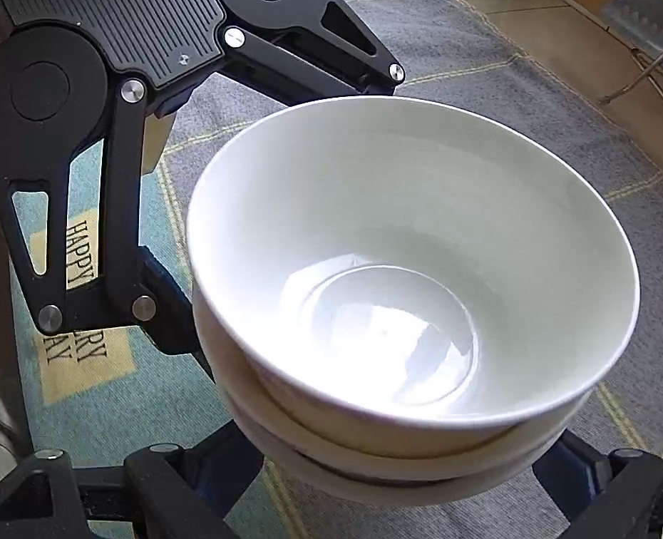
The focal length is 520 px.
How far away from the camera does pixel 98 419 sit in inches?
9.04

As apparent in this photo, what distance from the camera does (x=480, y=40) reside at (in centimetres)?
40.8

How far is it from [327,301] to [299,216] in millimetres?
24

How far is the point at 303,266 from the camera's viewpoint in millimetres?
140

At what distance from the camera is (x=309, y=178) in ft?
0.46

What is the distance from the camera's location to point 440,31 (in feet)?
1.36

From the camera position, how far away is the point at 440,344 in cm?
13.5

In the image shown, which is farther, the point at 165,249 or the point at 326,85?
the point at 165,249

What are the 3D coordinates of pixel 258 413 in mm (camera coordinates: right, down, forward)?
(-14, 26, 93)

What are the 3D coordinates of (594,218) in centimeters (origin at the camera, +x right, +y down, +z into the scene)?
(6.5, -1.3, 12.1)

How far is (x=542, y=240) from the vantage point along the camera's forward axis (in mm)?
133

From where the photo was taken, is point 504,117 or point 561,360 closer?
point 561,360

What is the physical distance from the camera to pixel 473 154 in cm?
14.3

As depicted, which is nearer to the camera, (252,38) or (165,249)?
(252,38)

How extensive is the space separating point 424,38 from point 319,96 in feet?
0.91

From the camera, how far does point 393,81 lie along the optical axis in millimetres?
186

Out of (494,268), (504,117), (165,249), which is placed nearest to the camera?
(494,268)

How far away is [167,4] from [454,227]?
11.1 cm

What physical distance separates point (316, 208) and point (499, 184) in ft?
0.17

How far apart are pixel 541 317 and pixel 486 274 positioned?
0.89 inches

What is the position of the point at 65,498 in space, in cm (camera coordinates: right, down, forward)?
(-4.6, 3.7, 7.5)

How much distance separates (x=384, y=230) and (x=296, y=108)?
0.04 m

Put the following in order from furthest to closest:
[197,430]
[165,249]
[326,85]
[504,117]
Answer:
[504,117] > [165,249] > [197,430] > [326,85]
